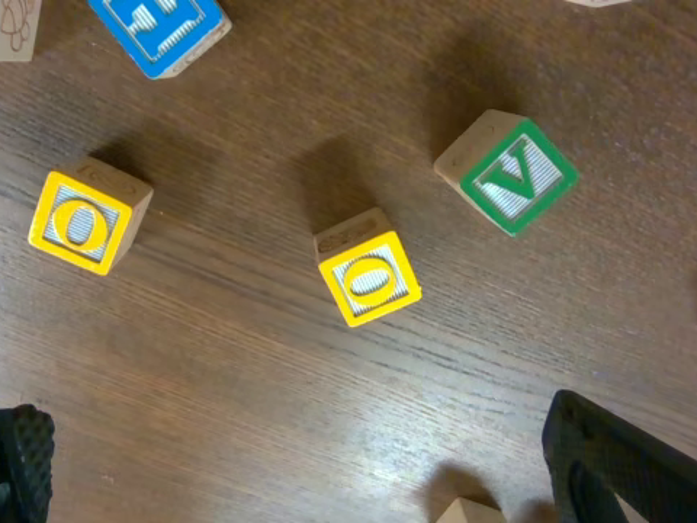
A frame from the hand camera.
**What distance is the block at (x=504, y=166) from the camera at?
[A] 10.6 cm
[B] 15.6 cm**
[B] 15.6 cm

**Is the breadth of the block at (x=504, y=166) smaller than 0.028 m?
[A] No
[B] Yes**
[A] No

